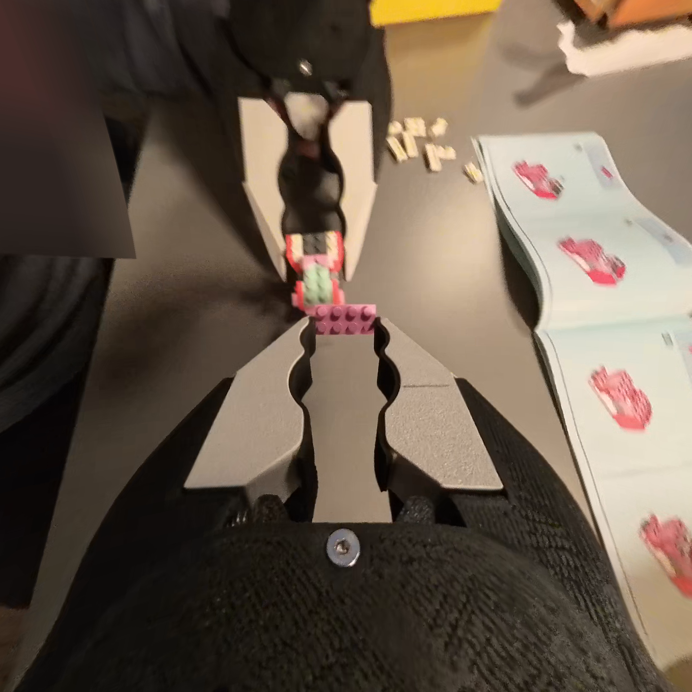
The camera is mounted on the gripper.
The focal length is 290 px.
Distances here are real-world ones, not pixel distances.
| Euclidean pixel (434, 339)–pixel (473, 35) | 34.9cm |
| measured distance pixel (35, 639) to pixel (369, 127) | 33.3cm |
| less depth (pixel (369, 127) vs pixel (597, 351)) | pixel (369, 127) |
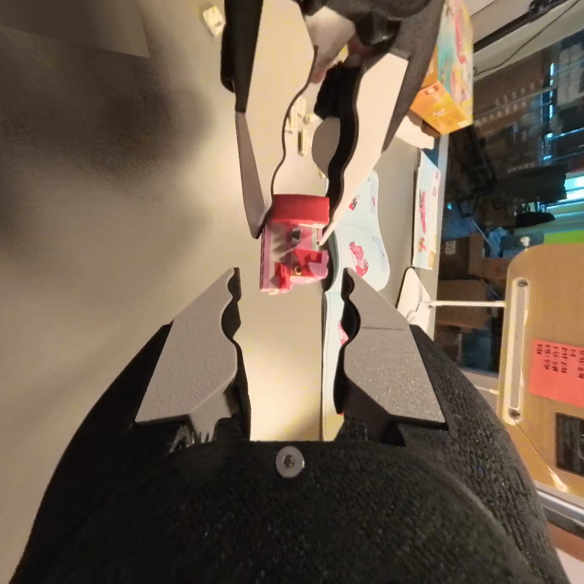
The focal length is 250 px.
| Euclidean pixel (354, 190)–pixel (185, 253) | 13.2cm |
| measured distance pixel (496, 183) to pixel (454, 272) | 161.5cm |
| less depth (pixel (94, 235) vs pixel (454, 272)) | pixel (94, 235) |
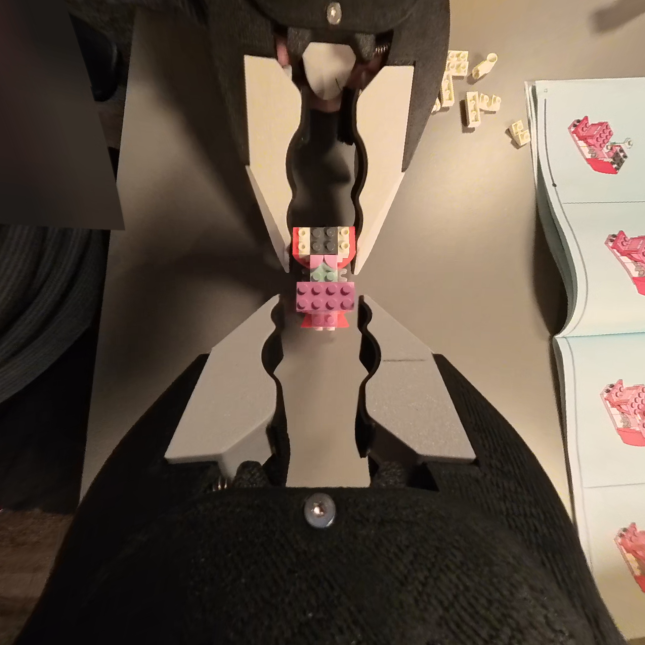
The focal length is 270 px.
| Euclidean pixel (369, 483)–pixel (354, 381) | 6.8cm |
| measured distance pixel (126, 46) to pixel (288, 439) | 41.3cm |
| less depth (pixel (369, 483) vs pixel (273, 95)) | pixel (273, 95) |
